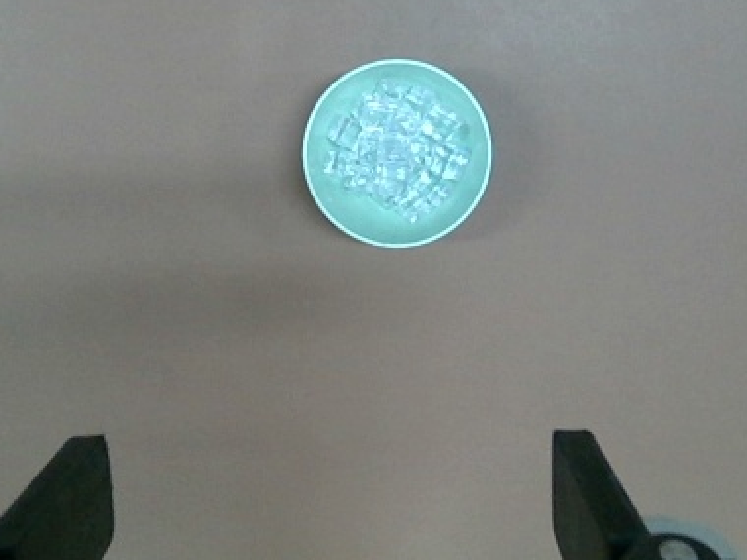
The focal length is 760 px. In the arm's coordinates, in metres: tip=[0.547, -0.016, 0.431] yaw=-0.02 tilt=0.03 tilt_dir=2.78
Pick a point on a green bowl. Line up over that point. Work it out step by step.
Green bowl: at (366, 221)
Going straight down, the gripper lands at: (377, 191)
Gap right in the image ≈ -0.009 m
Gap up in the image ≈ -0.021 m
Image right, in the arm's axes = (cos(yaw), sin(yaw)) = (cos(-0.02), sin(-0.02)) = (1.000, -0.020)
Image up, in the arm's axes = (-sin(yaw), cos(yaw)) = (0.020, 1.000)
Move = gap right · image right + gap up · image up = -0.009 · (1.000, -0.020) + (-0.021) · (0.020, 1.000) = (-0.009, -0.021) m
Goal = tip + move = (0.547, -0.016) + (-0.009, -0.021) = (0.538, -0.037) m
Length of the move = √((-0.009)² + (-0.021)²) = 0.023 m
Already lined up (within 0.02 m)? 0.023 ≥ 0.02, so no
